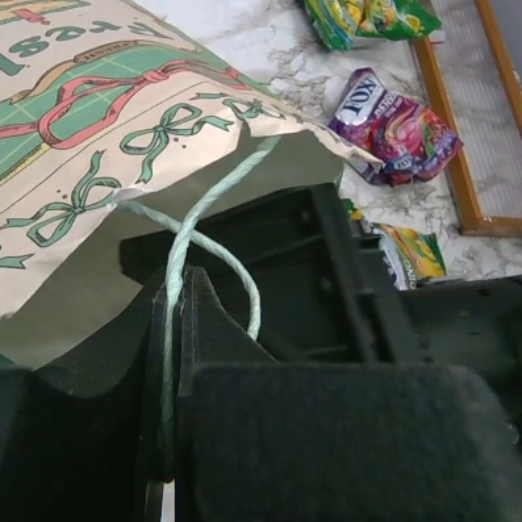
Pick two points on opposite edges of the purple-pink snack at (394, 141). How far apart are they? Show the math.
True size ≈ 12.9 cm
Edge pixels: (339, 104), (438, 172)
Apparent size = √((438 - 339)² + (172 - 104)²) = 120 px
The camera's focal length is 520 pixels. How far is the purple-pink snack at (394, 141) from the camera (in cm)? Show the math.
Depth = focal length × true size / apparent size = 520 × 12.9 / 120 = 55.9 cm
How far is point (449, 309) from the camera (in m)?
0.18
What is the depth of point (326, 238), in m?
0.17
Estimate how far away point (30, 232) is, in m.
0.13
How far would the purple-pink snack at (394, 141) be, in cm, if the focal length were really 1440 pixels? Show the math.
Depth = focal length × true size / apparent size = 1440 × 12.9 / 120 = 154.8 cm
